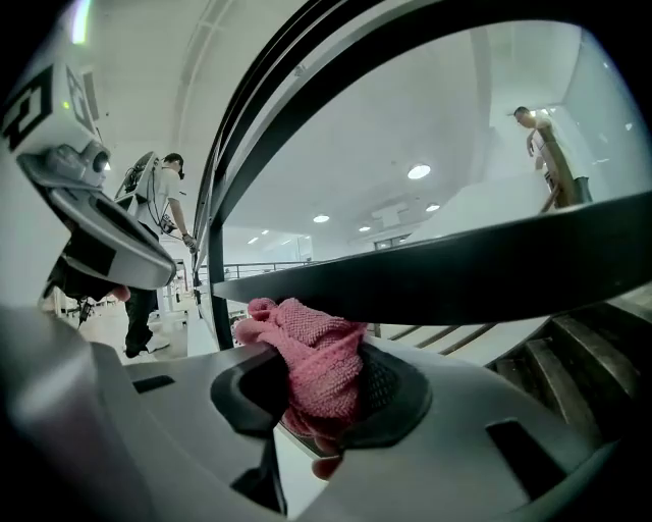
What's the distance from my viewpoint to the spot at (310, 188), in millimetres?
around 5034 mm
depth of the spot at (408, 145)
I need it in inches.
around 134.3 in
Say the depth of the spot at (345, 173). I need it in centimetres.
around 457.2 cm
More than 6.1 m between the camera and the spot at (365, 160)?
no
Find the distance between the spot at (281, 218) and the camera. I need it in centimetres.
around 602.9 cm
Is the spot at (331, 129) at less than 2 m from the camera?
no
